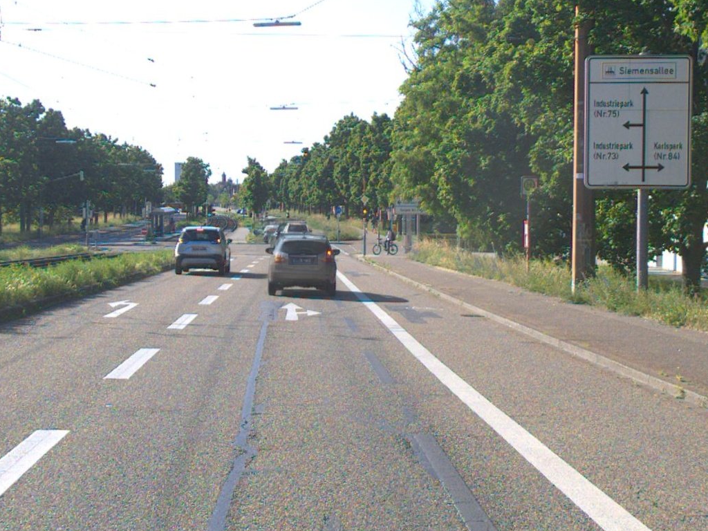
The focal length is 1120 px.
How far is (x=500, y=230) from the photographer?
40.7m

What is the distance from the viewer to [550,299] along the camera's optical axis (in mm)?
24881

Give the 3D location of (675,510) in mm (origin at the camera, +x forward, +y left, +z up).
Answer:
(6259, -1783, -1295)

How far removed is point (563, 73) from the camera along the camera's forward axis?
27048 mm

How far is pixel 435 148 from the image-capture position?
43.5m

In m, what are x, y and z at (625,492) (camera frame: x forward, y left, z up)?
(6.63, -1.60, -1.27)

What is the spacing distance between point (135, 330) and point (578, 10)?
45.9ft

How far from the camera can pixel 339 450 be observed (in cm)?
779

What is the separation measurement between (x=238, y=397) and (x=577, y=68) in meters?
18.0

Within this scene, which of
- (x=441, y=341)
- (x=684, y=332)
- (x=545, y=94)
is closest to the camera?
(x=441, y=341)

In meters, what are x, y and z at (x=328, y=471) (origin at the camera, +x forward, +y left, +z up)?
(7.01, 0.16, -1.22)

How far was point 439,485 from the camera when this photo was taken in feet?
22.1

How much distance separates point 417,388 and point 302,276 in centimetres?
1545

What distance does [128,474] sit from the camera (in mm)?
6869

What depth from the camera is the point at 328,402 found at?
32.5 feet

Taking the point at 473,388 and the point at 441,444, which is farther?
the point at 473,388

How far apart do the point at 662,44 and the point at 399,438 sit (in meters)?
20.8

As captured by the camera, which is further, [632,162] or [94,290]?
[94,290]

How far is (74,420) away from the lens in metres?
8.75

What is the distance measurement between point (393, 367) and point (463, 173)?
27585 millimetres

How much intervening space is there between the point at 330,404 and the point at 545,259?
22.3 metres

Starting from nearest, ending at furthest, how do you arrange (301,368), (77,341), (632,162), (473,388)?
(473,388), (301,368), (77,341), (632,162)
